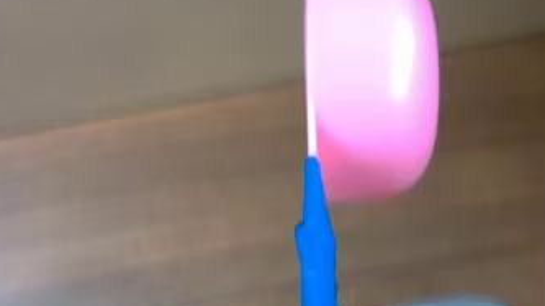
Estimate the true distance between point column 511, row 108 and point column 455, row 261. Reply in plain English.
The segment joining point column 511, row 108 and point column 455, row 261 has a length of 19.0 centimeters.
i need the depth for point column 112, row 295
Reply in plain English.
The z-distance from the camera to point column 112, row 295 is 49.8 centimeters.
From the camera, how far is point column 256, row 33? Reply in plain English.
Point column 256, row 33 sits 53.2 centimeters from the camera.
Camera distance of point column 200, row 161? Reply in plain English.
The distance from the camera to point column 200, row 161 comes out to 56.1 centimeters.
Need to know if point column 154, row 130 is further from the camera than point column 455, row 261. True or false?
True.
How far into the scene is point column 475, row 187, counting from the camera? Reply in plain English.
The image puts point column 475, row 187 at a depth of 51.0 centimeters.
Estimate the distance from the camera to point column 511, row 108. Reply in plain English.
In camera coordinates, point column 511, row 108 has a depth of 55.2 centimeters.
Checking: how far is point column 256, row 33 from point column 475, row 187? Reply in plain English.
Point column 256, row 33 and point column 475, row 187 are 26.6 centimeters apart.
